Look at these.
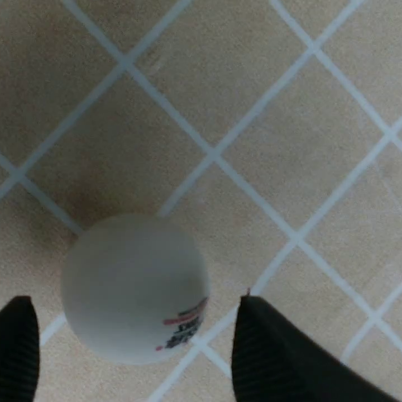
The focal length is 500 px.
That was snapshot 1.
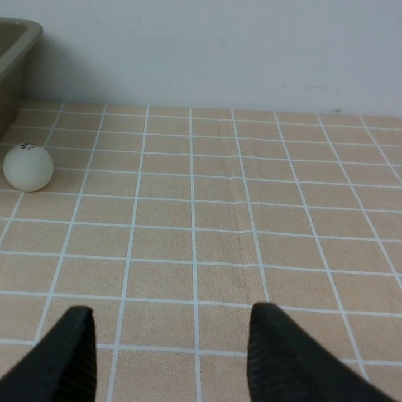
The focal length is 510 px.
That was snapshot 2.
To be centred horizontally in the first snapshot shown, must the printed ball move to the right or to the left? right
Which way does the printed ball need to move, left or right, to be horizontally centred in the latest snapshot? right
